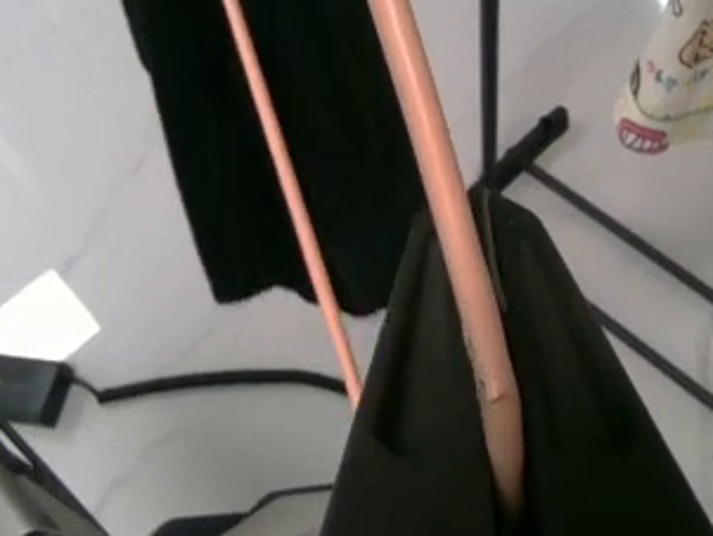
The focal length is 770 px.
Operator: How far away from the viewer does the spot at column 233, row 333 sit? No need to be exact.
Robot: approximately 1.2 m
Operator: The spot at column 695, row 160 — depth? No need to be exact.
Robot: approximately 1.2 m
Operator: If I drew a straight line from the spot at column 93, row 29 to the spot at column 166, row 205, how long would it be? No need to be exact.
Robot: approximately 0.4 m
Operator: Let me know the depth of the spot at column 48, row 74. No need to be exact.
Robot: approximately 1.4 m
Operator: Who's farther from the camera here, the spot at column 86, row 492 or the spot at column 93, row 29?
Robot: the spot at column 93, row 29
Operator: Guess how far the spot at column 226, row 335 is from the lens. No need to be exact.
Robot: approximately 1.2 m
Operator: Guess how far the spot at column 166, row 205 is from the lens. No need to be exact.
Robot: approximately 1.3 m
